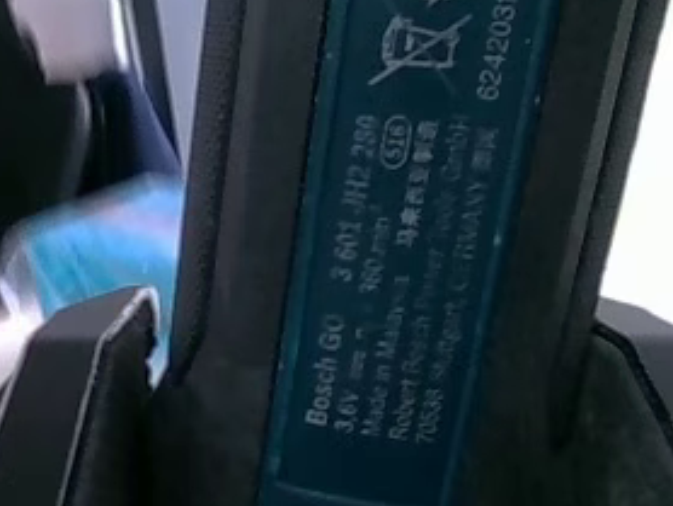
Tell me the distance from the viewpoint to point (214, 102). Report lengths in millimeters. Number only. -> 71
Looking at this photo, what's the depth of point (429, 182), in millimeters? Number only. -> 68
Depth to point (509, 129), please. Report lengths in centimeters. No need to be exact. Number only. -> 7
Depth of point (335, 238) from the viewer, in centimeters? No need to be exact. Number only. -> 7
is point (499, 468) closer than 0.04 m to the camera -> No.
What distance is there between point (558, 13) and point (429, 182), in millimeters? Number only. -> 14
